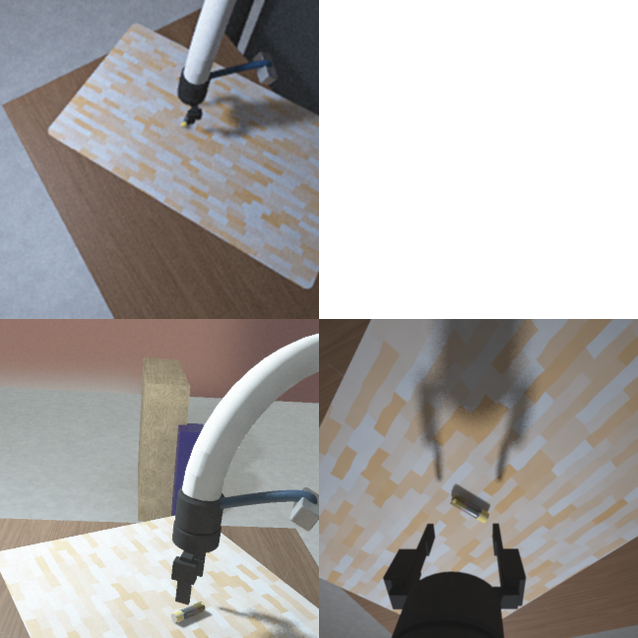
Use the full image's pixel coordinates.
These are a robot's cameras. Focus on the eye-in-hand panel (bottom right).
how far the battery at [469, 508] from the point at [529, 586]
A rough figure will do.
about 7 in
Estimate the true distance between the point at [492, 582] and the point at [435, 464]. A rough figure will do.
about 9 in
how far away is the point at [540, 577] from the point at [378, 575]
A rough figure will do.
about 10 in
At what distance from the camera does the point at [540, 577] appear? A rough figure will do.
about 11 in
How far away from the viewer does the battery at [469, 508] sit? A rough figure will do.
about 8 in
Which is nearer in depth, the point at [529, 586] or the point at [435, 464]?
the point at [435, 464]
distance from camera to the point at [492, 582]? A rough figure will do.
about 11 in
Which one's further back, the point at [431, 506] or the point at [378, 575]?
the point at [378, 575]
